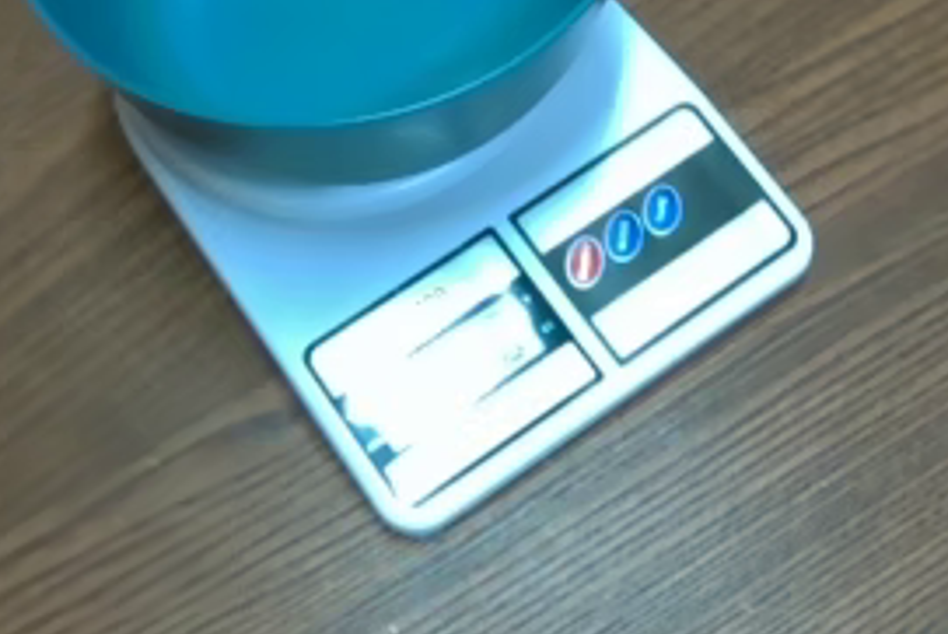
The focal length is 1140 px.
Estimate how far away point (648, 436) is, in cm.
33.2
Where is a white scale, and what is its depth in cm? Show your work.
Position in the image: (474, 295)
Edges: (259, 332), (670, 58)
Span in pixels = √((670 - 259)² + (332 - 58)²) = 494 px
True span ≈ 15.1 cm
Depth = focal length · true span / span in pixels = 1140 · 15.1 / 494 = 34.8 cm
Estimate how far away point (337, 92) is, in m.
0.340
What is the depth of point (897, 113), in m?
0.366
